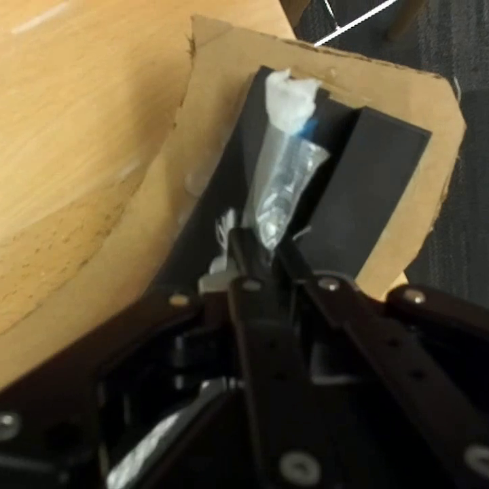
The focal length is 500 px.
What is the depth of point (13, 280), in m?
0.288
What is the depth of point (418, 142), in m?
0.194
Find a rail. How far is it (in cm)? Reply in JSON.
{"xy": [370, 183], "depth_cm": 19.6}
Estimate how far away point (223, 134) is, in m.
0.217
